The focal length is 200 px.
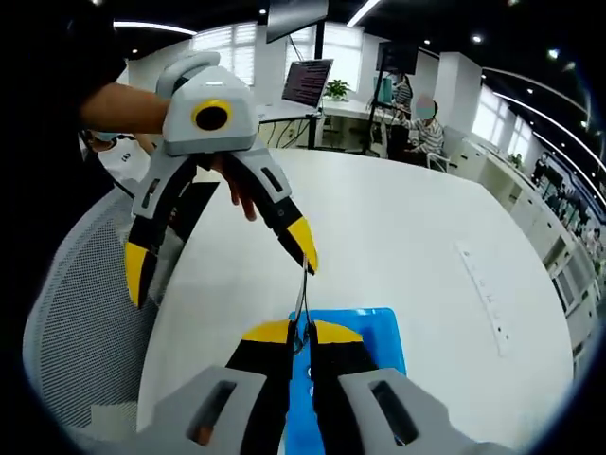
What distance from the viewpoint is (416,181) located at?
592 mm

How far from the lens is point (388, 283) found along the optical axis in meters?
0.296

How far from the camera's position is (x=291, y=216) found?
169 mm

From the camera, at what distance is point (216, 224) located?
0.366m

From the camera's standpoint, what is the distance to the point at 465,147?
2.278 meters

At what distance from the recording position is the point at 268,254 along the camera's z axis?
0.323 metres

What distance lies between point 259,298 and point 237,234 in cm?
13.7

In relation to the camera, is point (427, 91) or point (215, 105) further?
point (427, 91)

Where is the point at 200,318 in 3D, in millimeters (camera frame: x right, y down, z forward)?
(-142, 117, 227)

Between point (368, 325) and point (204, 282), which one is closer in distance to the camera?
point (368, 325)

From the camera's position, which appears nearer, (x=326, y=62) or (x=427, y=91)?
(x=326, y=62)

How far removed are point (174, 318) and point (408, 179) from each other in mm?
717

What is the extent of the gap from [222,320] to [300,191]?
33.9 centimetres

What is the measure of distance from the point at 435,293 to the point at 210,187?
2.932 feet

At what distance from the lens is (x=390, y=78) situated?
1.240 metres

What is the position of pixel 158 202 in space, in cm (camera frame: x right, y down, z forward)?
(-11.2, -2.2, 12.3)

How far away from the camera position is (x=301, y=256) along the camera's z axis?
0.169m
